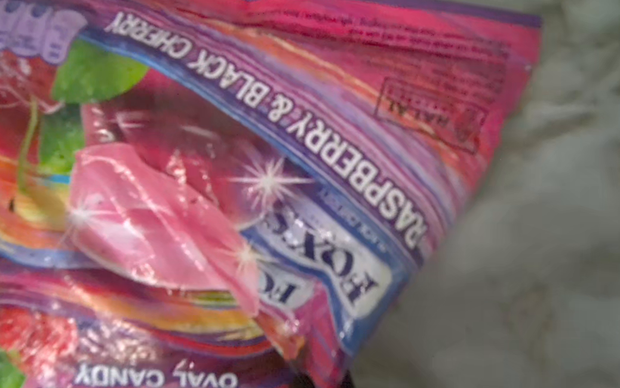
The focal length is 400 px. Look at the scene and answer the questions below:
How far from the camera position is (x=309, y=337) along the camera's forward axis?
3.41 inches

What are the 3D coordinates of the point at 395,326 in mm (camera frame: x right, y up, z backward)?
(22, -31, -105)

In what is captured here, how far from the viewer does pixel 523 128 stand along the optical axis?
0.294ft

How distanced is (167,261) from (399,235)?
50 millimetres

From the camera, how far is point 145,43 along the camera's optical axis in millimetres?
87

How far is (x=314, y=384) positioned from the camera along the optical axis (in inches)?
3.45

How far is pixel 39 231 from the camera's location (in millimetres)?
95

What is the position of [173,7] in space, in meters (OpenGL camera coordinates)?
(-0.031, 0.040, -0.090)

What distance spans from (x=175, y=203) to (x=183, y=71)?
26 mm

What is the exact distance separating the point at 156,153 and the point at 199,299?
31 mm

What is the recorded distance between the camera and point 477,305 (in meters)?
0.098

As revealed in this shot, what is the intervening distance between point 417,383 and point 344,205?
0.053 metres

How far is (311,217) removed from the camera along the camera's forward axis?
0.083m

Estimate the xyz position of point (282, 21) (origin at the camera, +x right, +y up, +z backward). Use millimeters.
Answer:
(-6, 37, -89)

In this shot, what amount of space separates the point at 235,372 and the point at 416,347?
4.5 centimetres

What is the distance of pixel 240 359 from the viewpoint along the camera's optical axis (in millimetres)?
92

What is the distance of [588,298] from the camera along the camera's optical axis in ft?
0.300

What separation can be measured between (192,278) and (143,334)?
0.060 feet
